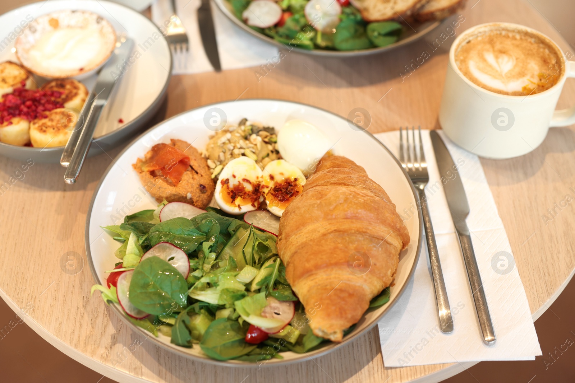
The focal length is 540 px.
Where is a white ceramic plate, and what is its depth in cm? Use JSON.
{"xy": [194, 131], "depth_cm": 48.8}
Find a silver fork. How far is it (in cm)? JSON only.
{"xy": [419, 185], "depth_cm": 46.5}
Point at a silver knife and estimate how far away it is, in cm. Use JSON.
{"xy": [462, 232], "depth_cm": 43.6}
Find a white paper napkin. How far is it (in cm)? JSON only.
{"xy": [494, 271], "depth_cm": 41.9}
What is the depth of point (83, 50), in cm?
54.4
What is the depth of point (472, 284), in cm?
40.9
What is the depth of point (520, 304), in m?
0.400
